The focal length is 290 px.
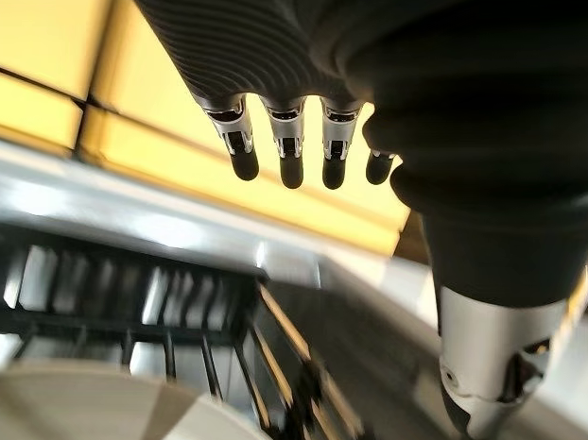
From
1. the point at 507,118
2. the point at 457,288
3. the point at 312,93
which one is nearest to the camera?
the point at 507,118

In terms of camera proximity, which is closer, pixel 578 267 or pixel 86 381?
pixel 578 267

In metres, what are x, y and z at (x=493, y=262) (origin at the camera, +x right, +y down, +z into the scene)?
(0.041, 0.009, 0.059)

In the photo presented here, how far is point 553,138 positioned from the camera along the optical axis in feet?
0.150

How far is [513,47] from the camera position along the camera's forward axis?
0.041 metres

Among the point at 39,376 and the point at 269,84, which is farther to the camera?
the point at 39,376

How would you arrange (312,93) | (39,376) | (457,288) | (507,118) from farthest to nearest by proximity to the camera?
(39,376)
(312,93)
(457,288)
(507,118)

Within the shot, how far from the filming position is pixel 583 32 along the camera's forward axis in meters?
0.040

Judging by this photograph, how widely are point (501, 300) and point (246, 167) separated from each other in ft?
0.537

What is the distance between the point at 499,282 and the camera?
0.060 meters

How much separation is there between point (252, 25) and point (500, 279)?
0.248ft

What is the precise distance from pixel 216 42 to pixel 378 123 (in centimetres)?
4.6

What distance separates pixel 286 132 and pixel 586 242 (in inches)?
5.29

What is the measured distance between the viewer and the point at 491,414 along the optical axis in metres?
0.078

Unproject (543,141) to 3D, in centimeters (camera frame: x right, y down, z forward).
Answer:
(3.9, -1.2, 4.6)

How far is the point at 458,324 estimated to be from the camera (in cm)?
7.5

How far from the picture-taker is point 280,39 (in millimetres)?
69

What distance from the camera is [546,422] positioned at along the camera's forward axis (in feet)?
0.317

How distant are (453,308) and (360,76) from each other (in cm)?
6.0

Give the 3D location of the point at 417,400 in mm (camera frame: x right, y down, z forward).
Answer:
(60, 88, 137)

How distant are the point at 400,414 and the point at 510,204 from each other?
0.428 feet

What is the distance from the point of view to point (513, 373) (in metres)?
0.069

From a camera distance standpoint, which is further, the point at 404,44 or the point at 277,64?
the point at 277,64
